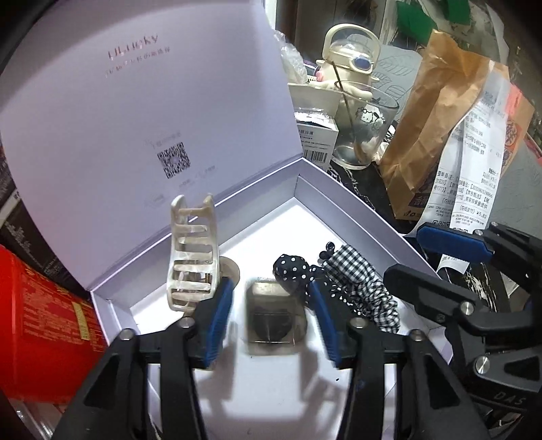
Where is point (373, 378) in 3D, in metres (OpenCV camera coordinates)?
(0.033, 0.047, 0.047)

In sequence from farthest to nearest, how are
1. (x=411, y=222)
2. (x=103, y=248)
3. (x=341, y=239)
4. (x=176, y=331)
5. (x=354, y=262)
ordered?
(x=411, y=222)
(x=341, y=239)
(x=354, y=262)
(x=103, y=248)
(x=176, y=331)

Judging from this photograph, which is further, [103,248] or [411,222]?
[411,222]

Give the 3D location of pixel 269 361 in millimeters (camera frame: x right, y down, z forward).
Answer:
(-1, 106, 142)

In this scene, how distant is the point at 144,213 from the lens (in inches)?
4.76

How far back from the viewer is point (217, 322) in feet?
0.272

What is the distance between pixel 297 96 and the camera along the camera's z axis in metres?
0.194

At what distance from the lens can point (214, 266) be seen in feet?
0.415

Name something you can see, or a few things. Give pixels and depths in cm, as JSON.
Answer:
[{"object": "smoky case", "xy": [273, 320], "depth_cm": 15.6}]

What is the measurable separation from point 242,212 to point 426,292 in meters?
0.152

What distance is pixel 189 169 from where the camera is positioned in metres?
0.130

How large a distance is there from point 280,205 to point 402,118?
7.33 inches

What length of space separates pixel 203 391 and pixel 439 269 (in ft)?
0.929

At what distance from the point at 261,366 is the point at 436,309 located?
133mm

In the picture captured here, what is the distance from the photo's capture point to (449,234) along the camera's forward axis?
0.320ft

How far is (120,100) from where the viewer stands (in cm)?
8.2

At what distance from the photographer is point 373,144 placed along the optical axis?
244 mm

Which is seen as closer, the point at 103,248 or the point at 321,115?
the point at 103,248
